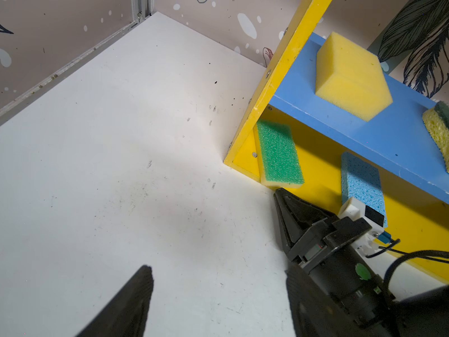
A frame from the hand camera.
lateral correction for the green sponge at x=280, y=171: right: 0.097 m
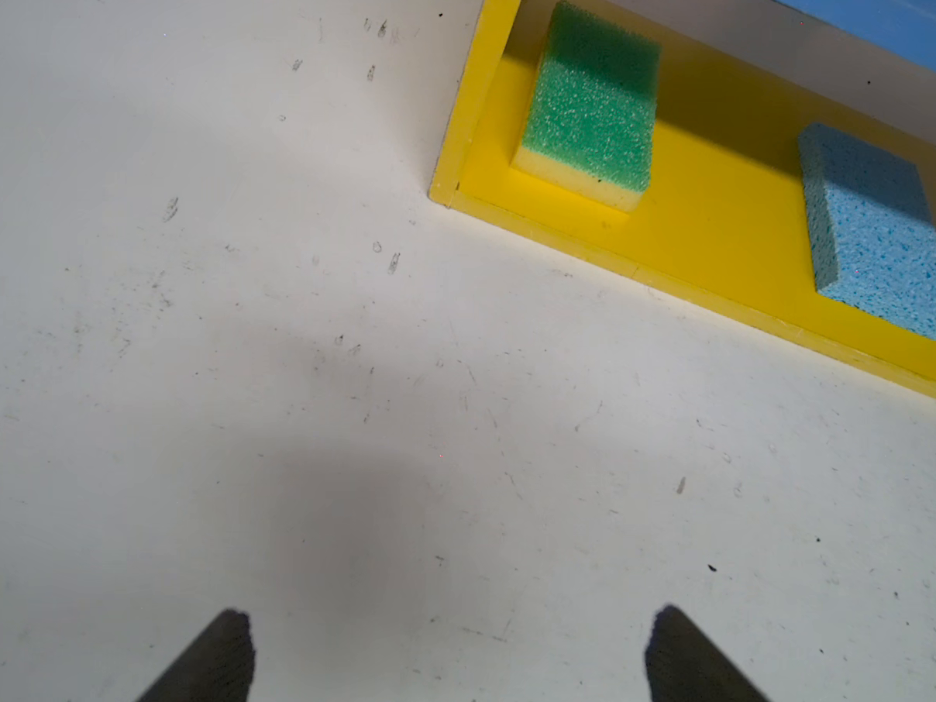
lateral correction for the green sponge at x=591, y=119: right: 0.074 m
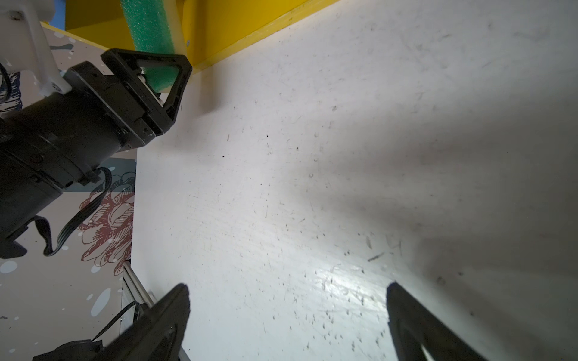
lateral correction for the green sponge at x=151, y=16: left: 0.142 m
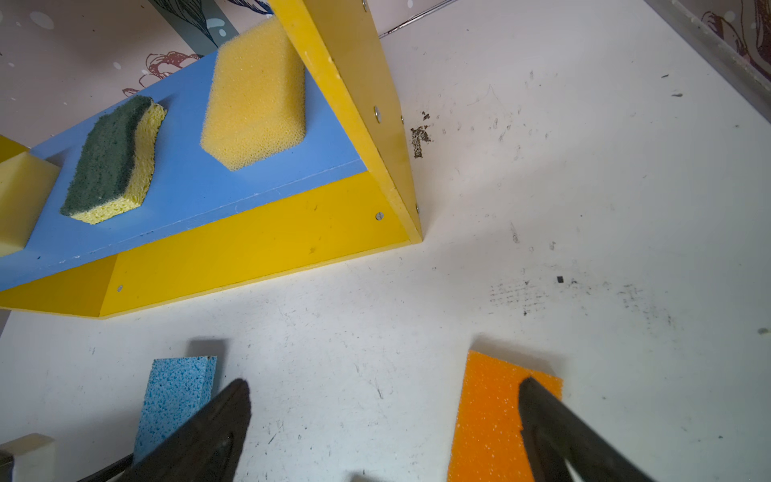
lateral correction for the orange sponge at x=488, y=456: right: 0.075 m
